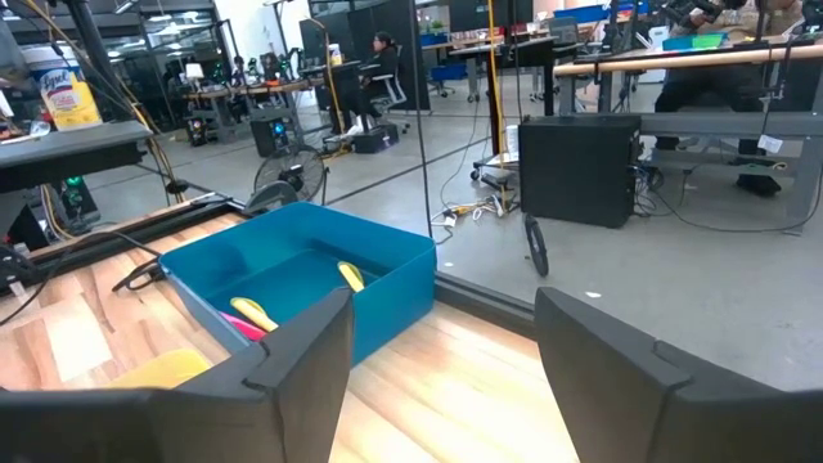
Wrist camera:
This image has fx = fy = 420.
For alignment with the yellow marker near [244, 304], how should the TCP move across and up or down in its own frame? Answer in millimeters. You'd move 171 millimeters left and 152 millimeters down.
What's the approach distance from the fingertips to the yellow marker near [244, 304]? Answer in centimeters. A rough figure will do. Approx. 26 centimeters.
